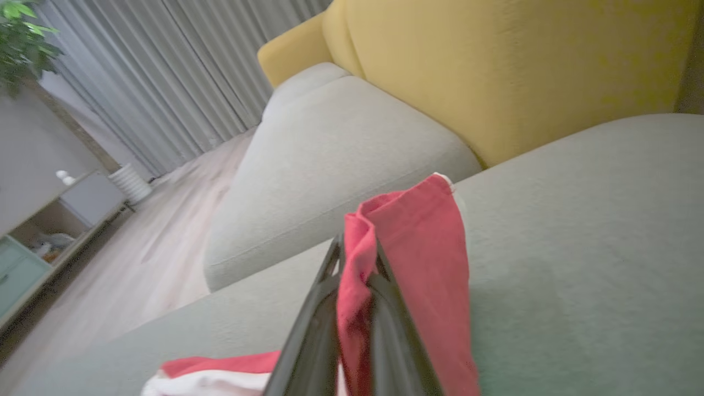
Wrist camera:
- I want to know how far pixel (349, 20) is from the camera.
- Somewhere near 44.8 inches.
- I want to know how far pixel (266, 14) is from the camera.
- Somewhere near 108.0 inches.
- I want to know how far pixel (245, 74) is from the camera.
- Somewhere near 117.3 inches.
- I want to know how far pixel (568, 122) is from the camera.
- Somewhere near 14.8 inches.
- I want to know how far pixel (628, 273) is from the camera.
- Somewhere near 6.5 inches.
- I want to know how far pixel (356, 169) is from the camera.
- Somewhere near 19.2 inches.
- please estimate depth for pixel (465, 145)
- About 19.0 inches.
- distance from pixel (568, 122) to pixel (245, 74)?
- About 131.9 inches.
